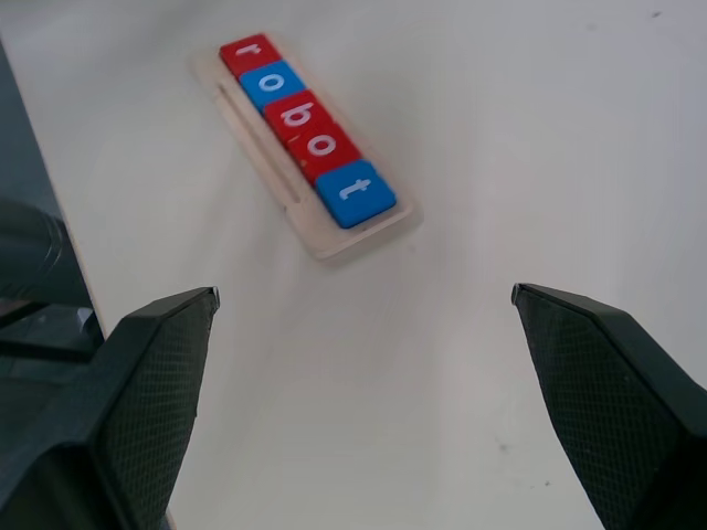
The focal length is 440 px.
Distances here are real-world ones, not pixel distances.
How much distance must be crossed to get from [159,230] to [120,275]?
1.21 inches

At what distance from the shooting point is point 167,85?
0.286 metres

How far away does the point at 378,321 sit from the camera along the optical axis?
20.2 centimetres

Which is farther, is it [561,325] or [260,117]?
[260,117]

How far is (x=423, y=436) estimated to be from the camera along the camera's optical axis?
0.575ft

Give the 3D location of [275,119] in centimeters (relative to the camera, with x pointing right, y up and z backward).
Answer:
(-4.3, 8.7, -26.1)

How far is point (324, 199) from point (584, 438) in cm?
18.0

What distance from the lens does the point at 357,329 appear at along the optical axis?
20.1cm

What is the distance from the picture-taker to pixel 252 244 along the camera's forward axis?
0.740 feet

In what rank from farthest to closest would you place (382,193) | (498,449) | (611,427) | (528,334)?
(382,193), (498,449), (528,334), (611,427)

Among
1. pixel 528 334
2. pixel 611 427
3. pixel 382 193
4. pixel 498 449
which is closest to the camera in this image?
pixel 611 427

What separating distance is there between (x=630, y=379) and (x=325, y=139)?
0.216 m

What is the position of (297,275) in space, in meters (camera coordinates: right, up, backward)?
(-0.024, -0.005, -0.216)

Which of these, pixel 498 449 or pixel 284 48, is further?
pixel 284 48

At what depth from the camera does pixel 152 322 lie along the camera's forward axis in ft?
0.241

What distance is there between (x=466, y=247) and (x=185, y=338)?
0.166 meters

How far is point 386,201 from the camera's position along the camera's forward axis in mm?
231

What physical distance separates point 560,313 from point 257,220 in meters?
0.176

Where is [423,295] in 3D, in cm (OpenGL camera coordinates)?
(3.6, -1.5, -20.8)

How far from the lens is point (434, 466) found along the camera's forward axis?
0.554ft

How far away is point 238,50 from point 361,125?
108 mm

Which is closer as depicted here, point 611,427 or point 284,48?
point 611,427

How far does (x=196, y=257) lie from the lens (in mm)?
224
